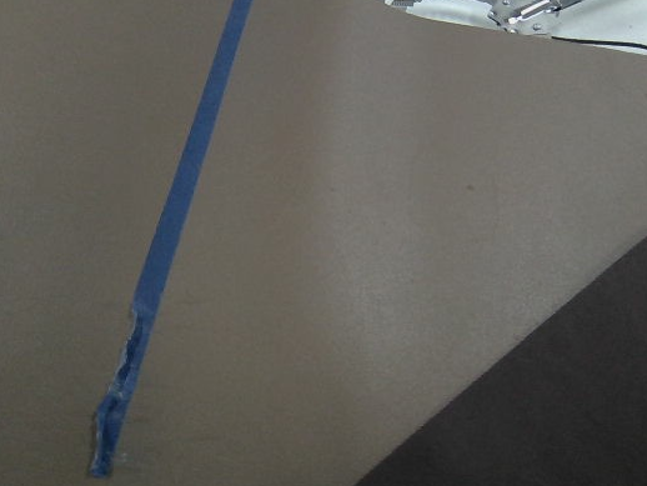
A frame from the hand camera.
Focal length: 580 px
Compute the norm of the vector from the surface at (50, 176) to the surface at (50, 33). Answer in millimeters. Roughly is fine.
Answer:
95
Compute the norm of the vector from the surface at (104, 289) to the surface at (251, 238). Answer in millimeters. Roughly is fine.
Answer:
59
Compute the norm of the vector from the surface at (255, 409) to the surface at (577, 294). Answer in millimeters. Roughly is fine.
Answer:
134
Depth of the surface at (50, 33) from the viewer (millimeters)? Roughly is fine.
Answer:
285
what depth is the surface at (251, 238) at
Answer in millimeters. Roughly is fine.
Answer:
230
